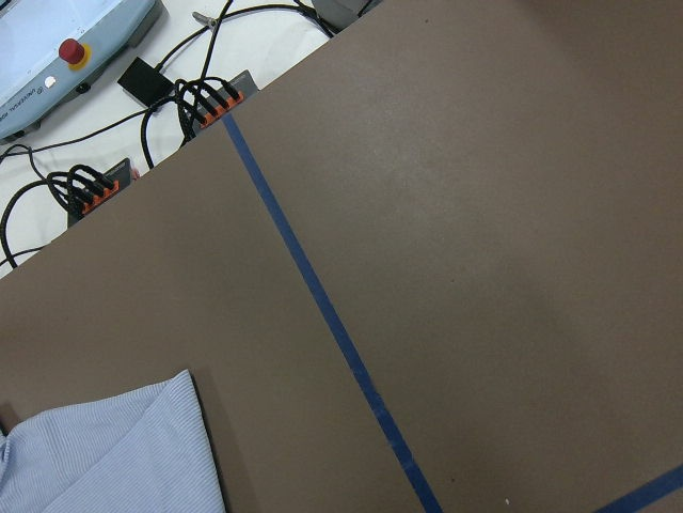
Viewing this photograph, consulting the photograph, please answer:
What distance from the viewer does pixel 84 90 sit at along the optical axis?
2.090ft

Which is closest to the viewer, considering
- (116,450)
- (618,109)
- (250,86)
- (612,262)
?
(612,262)

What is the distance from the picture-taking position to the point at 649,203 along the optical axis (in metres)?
0.323

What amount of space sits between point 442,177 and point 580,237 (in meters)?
0.103

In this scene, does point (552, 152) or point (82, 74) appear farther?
point (82, 74)

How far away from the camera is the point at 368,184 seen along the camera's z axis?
0.385 meters

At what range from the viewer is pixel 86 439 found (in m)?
0.404

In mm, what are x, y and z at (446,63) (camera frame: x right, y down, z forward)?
(82, -151, 389)

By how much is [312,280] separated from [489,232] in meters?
0.136

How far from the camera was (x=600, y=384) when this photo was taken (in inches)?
12.06

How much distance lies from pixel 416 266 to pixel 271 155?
15.8 centimetres

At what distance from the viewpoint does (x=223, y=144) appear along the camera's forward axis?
1.422ft

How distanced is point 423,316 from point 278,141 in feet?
0.629

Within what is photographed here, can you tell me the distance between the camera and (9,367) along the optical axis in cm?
44.7

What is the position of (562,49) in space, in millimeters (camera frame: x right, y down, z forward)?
(163, -152, 364)

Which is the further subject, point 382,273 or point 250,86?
point 250,86

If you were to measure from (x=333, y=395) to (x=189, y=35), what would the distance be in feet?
1.619

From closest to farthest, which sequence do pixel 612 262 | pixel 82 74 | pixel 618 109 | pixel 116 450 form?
pixel 612 262, pixel 618 109, pixel 116 450, pixel 82 74

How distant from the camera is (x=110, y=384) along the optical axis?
411 millimetres

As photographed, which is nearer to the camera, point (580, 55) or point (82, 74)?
point (580, 55)

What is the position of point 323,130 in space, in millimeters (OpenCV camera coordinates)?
(-16, -102, 408)

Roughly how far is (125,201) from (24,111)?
11.95 inches

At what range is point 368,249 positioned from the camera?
37.2 cm
